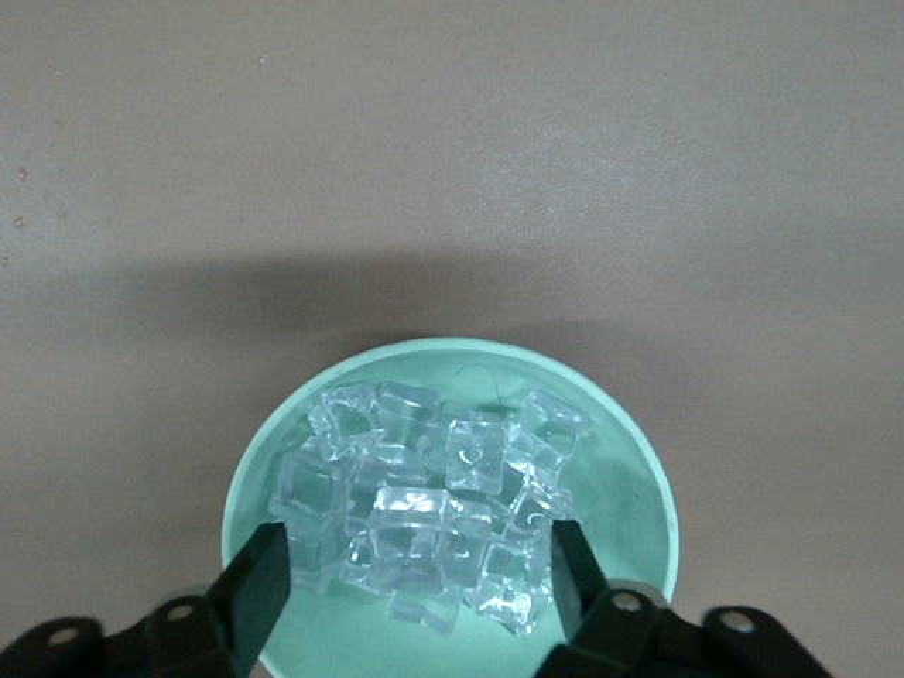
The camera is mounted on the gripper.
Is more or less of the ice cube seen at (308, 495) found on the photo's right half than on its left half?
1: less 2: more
1
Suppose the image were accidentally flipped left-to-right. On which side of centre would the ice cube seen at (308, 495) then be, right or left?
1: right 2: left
1
